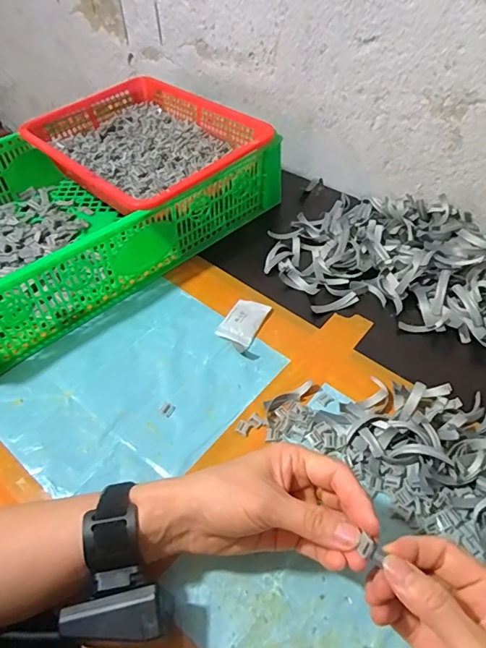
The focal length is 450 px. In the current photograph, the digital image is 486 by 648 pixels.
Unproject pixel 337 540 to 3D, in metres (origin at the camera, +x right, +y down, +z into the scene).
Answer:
(0.056, 0.129, 0.271)

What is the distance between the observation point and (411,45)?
0.517 meters

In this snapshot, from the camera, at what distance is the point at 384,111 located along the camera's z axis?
581 millimetres

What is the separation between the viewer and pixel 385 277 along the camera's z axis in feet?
1.772

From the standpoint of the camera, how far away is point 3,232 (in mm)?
589

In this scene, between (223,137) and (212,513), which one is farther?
(223,137)

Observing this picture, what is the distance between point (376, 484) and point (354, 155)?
1.524 feet

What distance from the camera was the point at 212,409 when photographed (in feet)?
1.426

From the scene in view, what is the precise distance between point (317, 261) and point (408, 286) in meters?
0.114

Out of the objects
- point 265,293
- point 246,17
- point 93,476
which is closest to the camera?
point 93,476

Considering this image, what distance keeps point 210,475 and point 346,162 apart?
1.713ft

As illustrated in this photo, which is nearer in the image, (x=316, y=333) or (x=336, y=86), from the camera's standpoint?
(x=316, y=333)

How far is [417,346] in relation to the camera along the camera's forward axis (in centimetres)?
50.0

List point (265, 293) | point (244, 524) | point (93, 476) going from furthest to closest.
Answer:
point (265, 293) → point (93, 476) → point (244, 524)

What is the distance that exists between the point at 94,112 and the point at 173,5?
21.0cm

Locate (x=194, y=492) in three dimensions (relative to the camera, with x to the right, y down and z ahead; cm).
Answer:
(-3.2, 11.1, 29.9)

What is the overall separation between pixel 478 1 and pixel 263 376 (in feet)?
1.416

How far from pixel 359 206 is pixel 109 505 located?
0.512 meters

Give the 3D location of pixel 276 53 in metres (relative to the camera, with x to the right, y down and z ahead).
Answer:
(0.047, -0.379, 0.636)

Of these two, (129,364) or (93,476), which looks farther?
(129,364)

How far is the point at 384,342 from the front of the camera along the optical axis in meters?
0.502

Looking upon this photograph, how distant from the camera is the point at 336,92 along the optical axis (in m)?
0.609

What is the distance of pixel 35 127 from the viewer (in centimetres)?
63.9
